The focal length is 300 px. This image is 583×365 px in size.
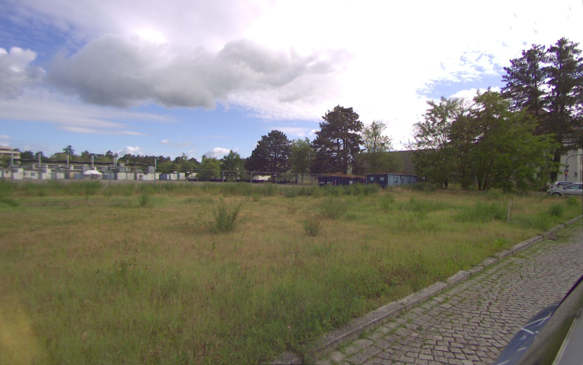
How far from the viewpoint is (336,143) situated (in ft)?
239

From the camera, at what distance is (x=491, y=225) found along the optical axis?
9.11m

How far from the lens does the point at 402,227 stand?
28.7ft

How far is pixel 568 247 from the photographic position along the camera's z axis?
23.5 feet

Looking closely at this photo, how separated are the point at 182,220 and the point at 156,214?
8.45 feet

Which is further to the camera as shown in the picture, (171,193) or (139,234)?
(171,193)

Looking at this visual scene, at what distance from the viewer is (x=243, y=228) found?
858 cm

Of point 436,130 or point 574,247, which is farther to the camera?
point 436,130

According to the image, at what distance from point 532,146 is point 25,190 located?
39.2 m

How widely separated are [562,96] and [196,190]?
163ft

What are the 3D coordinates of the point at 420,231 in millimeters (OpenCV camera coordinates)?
(3705, 1395, 8410)

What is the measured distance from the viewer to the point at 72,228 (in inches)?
320

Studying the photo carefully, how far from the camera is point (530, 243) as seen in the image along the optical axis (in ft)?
24.5

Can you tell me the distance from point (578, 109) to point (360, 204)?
46.9 m

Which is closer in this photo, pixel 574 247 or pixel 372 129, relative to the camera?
pixel 574 247

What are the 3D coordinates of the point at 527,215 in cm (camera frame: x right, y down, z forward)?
(831, 121, 1042)

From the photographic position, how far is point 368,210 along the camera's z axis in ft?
41.4

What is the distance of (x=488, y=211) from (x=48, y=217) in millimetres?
14892

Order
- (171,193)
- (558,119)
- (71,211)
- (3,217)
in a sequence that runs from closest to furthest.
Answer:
(3,217) → (71,211) → (171,193) → (558,119)

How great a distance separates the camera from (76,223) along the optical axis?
9.10 m

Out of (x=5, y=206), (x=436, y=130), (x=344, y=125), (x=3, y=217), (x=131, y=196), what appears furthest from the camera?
(x=344, y=125)

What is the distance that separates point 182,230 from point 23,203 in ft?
36.2

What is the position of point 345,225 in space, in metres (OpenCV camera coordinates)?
(1.67, 1.30, 8.71)
